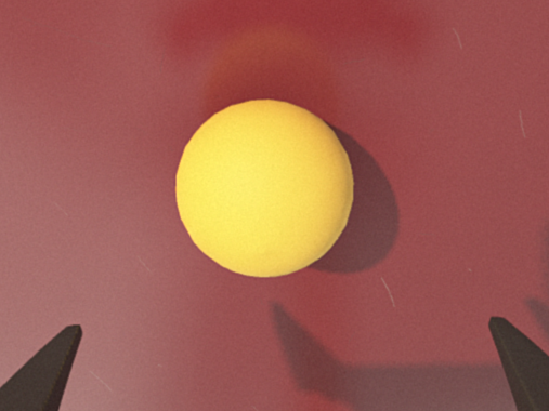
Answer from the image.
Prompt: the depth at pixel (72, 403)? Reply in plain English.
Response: From the viewpoint of this photo, pixel (72, 403) is 303 mm away.

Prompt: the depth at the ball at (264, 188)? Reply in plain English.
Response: From the viewpoint of this photo, the ball at (264, 188) is 144 mm away.

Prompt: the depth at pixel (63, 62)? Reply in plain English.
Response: From the viewpoint of this photo, pixel (63, 62) is 176 mm away.

